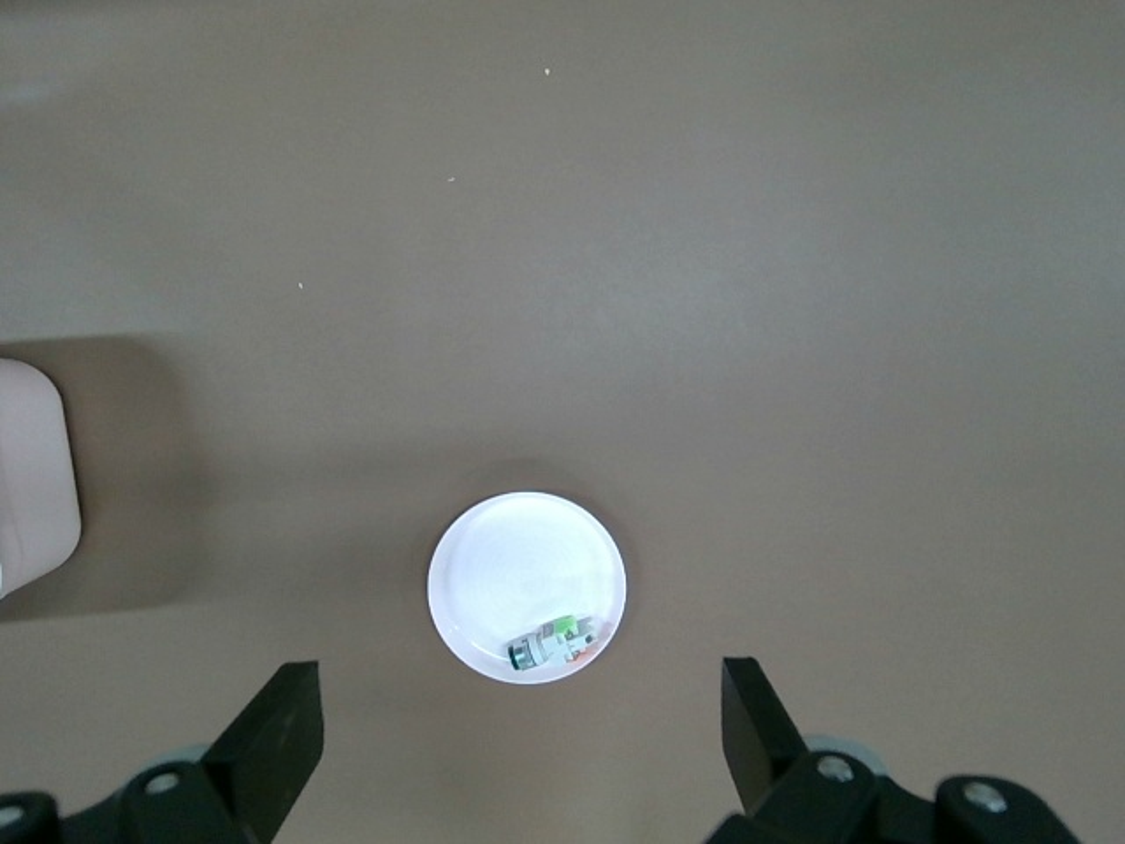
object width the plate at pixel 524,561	18.5 cm.
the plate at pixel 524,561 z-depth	64.3 cm.
